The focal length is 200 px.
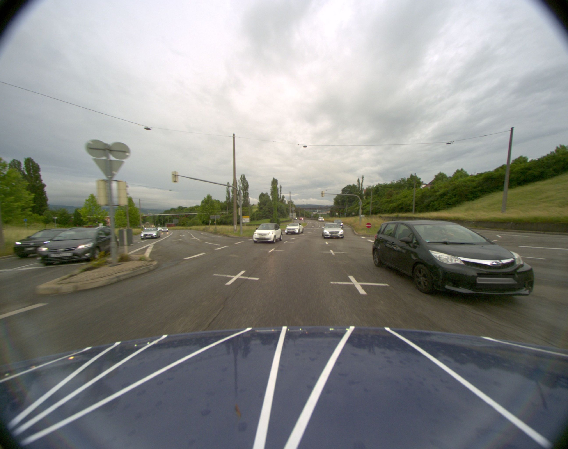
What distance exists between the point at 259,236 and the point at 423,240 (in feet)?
35.3

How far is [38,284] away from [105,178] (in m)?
3.75

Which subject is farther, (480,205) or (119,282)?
(480,205)

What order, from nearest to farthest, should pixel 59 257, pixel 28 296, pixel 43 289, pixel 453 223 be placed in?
pixel 28 296, pixel 43 289, pixel 59 257, pixel 453 223

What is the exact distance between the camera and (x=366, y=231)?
77.7ft

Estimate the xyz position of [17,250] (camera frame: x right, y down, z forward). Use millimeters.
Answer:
(-15090, 1340, 11245)

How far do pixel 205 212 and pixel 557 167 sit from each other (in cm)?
7277

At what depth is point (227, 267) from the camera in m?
7.62

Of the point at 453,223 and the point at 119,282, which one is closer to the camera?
the point at 119,282

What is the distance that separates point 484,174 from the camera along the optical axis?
44704mm

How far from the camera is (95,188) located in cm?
664

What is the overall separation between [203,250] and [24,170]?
109891 mm

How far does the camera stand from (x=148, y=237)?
24914 millimetres

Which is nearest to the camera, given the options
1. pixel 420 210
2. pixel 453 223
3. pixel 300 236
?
pixel 300 236

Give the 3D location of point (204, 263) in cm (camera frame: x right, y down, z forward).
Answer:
(-339, 156, 841)

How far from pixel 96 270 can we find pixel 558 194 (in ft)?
144

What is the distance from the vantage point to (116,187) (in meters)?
6.84

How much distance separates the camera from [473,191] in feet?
128

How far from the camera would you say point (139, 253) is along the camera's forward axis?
12.0 metres

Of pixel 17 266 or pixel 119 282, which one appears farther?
pixel 17 266

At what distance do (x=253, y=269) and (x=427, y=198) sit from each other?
55.3 m

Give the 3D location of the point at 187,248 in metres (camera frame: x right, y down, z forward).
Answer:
(-6.57, 1.49, 13.38)

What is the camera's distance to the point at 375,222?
90.2 ft
